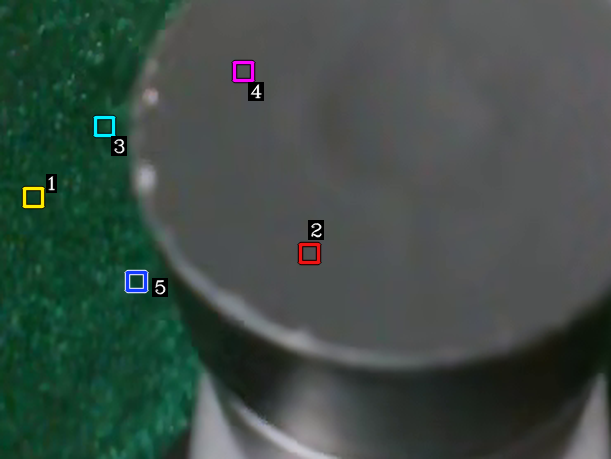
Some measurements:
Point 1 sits 8.7 inches from the camera.
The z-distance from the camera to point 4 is 2.8 inches.
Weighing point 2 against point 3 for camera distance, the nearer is point 2.
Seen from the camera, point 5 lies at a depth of 8.3 inches.
